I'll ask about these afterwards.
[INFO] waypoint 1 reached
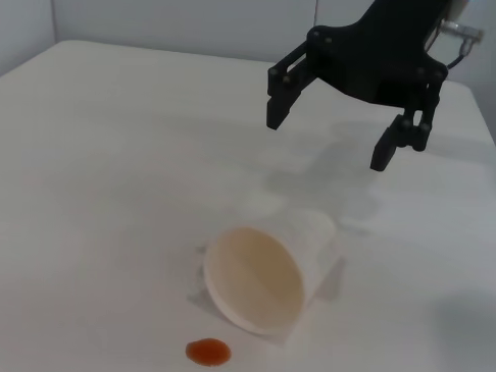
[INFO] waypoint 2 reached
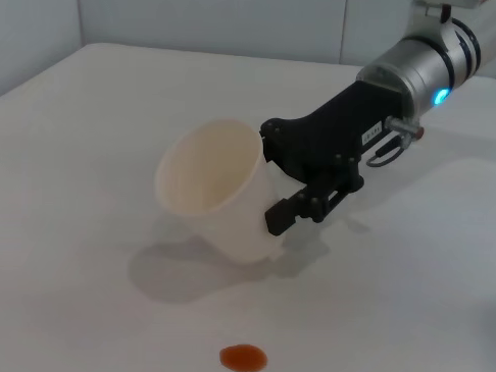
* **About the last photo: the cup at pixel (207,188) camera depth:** 42.6 centimeters
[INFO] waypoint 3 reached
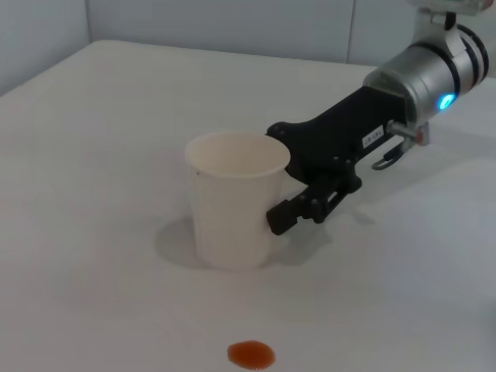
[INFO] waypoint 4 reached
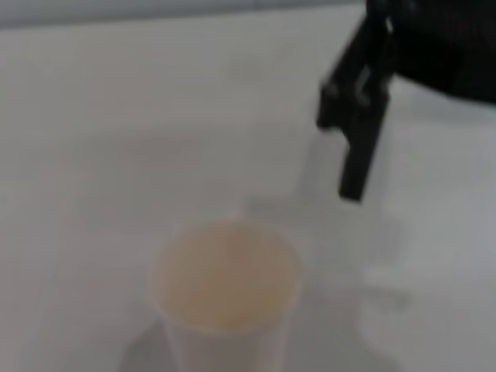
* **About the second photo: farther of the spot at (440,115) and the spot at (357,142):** the spot at (440,115)
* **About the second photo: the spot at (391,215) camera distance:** 52.5 centimeters
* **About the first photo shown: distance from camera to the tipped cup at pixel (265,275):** 42.7 centimeters
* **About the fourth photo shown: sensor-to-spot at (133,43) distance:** 69.5 centimeters
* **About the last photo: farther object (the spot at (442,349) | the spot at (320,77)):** the spot at (320,77)
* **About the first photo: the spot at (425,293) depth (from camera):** 45.3 centimeters
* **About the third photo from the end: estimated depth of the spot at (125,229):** 47.7 centimeters
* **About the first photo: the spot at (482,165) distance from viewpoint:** 66.0 centimeters
